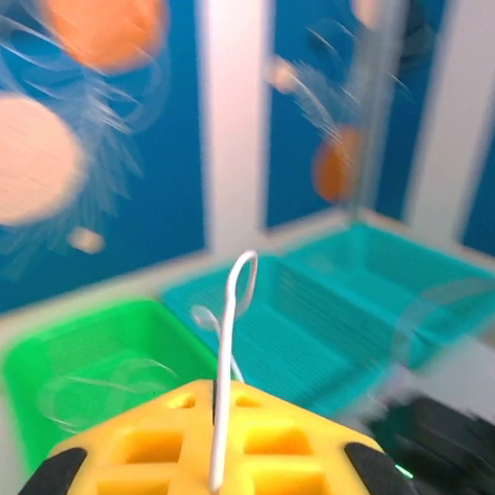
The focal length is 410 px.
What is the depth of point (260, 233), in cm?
84.7
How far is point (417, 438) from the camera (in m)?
0.294
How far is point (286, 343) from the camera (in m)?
0.735
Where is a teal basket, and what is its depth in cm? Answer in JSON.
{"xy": [312, 348], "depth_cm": 71.9}
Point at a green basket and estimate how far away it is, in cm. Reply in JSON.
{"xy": [90, 367], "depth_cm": 68.2}
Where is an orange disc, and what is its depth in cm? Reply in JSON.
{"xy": [108, 35], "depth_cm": 55.5}
